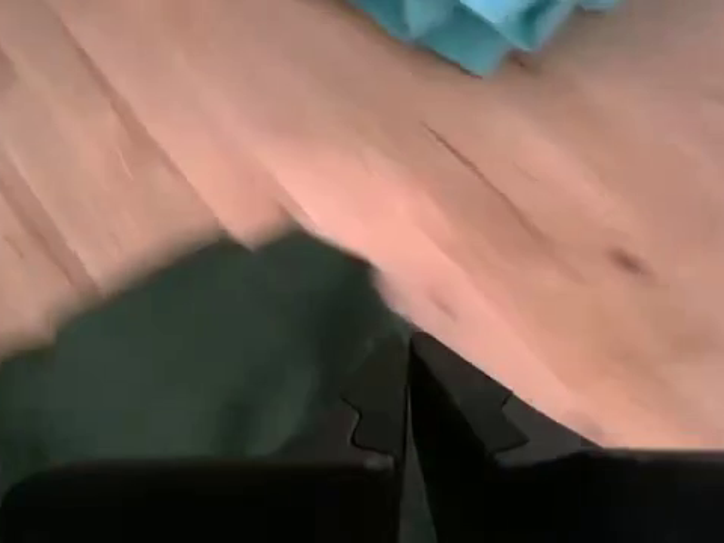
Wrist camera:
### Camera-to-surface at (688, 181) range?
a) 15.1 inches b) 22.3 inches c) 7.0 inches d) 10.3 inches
d

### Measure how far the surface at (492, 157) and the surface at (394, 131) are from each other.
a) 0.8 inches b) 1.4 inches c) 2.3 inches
c

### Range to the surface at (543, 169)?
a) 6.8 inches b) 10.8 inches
b

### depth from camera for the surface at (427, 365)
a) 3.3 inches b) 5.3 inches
a

